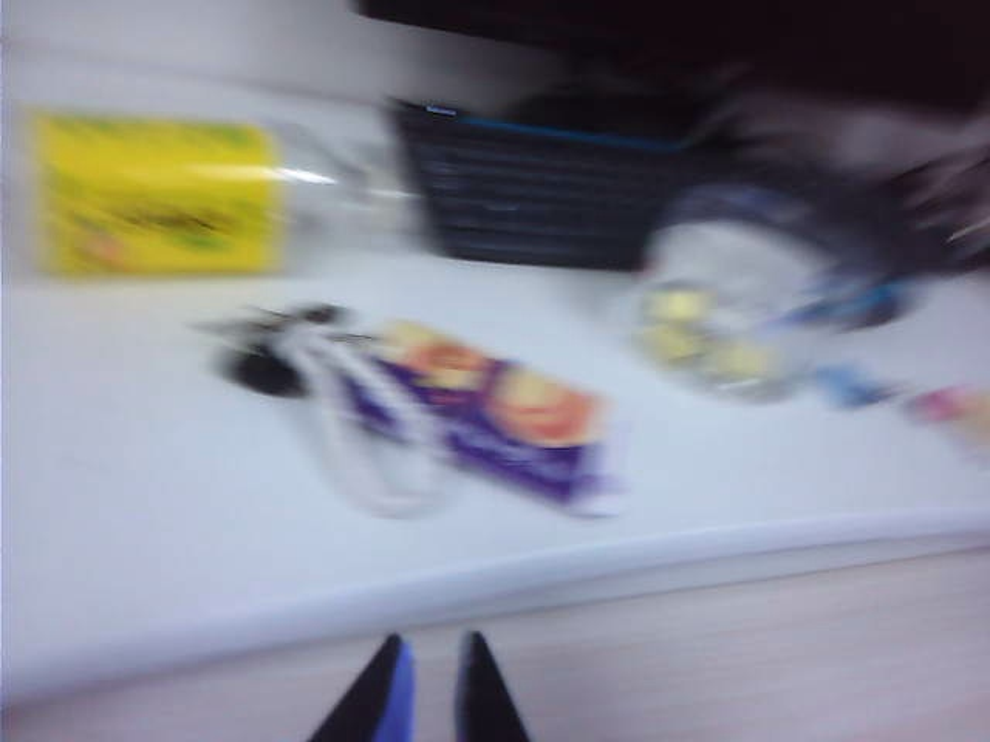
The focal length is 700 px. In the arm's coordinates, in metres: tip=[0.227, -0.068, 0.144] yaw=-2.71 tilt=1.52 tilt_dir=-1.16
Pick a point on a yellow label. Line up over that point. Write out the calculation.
Yellow label: pixel (143, 194)
Spot straight below the gripper: below the picture
Offset right in the picture ≈ -0.124 m
Offset up in the picture ≈ 0.199 m
Picture right, in the arm's axes = (cos(yaw), sin(yaw)) = (cos(-2.71), sin(-2.71)) = (-0.908, -0.418)
Picture up, in the arm's axes = (-sin(yaw), cos(yaw)) = (0.418, -0.908)
Move = offset right * picture right + offset up * picture up = -0.124 * (-0.908, -0.418) + 0.199 * (0.418, -0.908) = (0.196, -0.129) m
New position = tip + move = (0.227, -0.068) + (0.196, -0.129) = (0.423, -0.197) m
Distance to move = sqrt(0.196^2 + (-0.129)^2) = 0.235 m
Lined up already (within 0.02 m)? 0.235 >= 0.02, so no
